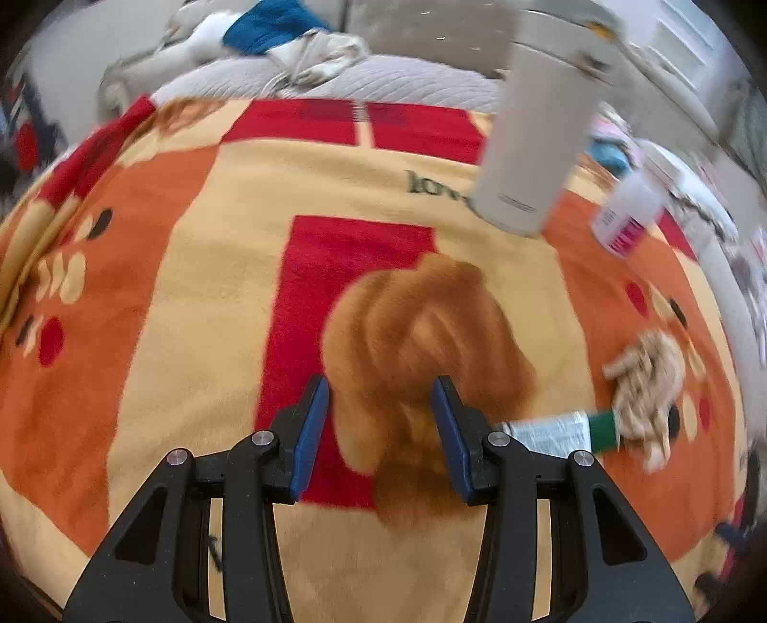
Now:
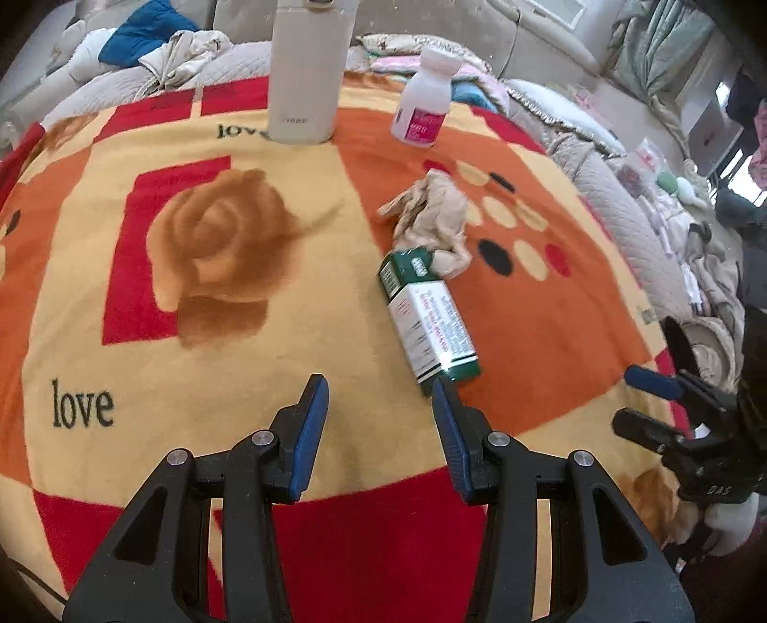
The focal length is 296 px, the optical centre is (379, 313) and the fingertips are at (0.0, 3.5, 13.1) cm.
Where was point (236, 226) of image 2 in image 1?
[458, 364]
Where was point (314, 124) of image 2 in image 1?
[536, 215]
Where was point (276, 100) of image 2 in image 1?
[496, 169]
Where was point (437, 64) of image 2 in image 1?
[659, 170]
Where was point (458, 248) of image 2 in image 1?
[664, 439]
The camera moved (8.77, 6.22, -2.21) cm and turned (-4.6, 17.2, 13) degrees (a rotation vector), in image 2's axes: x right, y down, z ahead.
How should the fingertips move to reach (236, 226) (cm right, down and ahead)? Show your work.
Same point in image 1: (458, 364)
Lens distortion: too large to triangulate
Estimated depth ≈ 16.3 cm
Right of the camera ≈ -8.9 cm
Down from the camera ≈ -5.4 cm
From the fingertips = (right, down, depth) - fingertips = (-8.9, -5.4, 16.3) - (0.0, 3.5, 13.1) = (-8.9, -8.9, 3.2) cm
Between the fingers? no
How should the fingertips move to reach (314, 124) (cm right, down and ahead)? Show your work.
Same point in image 1: (536, 215)
Lens distortion: too large to triangulate
Estimated depth ≈ 20.9 cm
Right of the camera ≈ -5.5 cm
Down from the camera ≈ -15.9 cm
From the fingertips = (right, down, depth) - fingertips = (-5.5, -15.9, 20.9) - (0.0, 3.5, 13.1) = (-5.5, -19.4, 7.8) cm
Between the fingers? no
